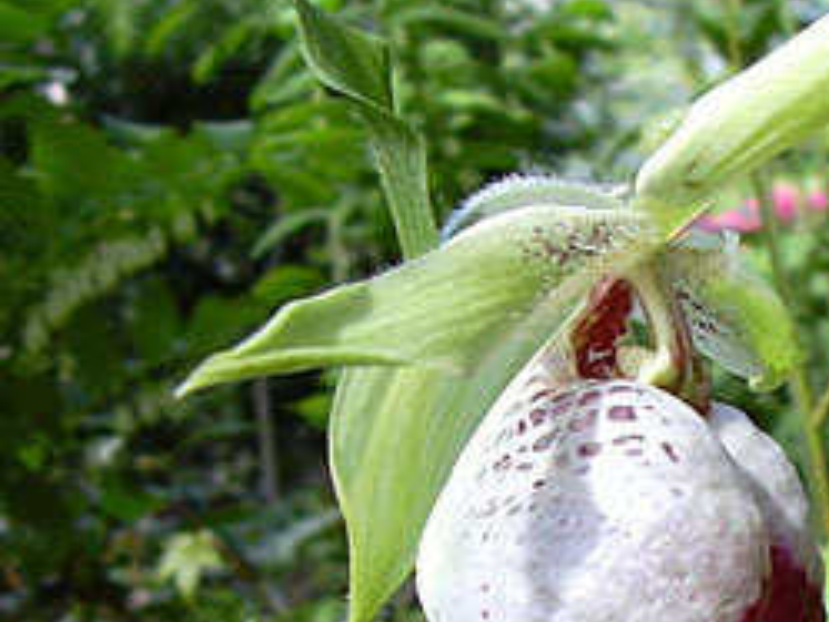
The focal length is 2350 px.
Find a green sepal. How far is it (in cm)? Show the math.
Pixel: (447, 301)
Opposite edges: (181, 387), (654, 234)
Size in the image = sqrt((654 - 181)^2 + (387 - 234)^2) = 497 px
Real size: about 4.4 cm
Distance = focal length * real size / size in the image = 2350 * 4.4 / 497 = 20.8 cm
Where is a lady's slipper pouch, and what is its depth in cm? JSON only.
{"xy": [620, 593], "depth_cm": 19.4}
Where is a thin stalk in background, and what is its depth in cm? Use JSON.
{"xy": [804, 377], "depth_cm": 40.4}
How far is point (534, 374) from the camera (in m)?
0.215
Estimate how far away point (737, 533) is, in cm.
19.6
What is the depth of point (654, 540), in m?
0.194
